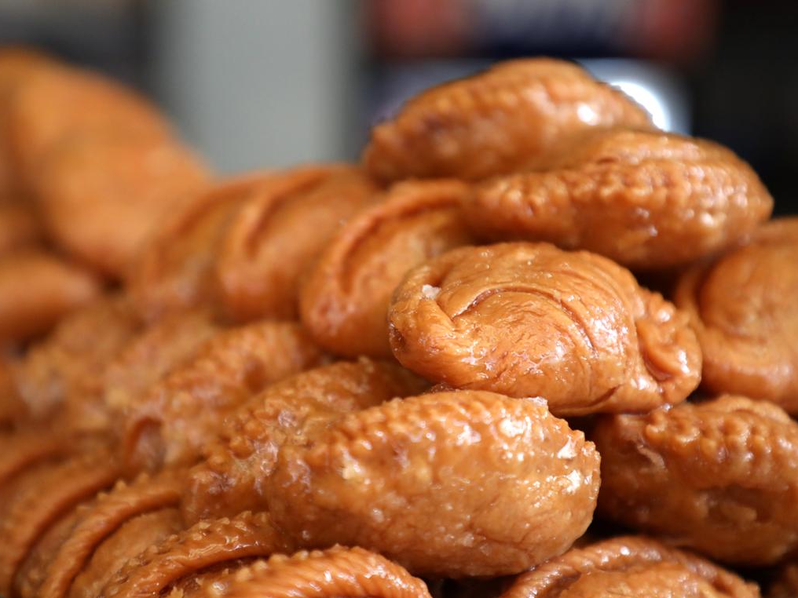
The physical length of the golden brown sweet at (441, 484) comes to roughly 80 mm.
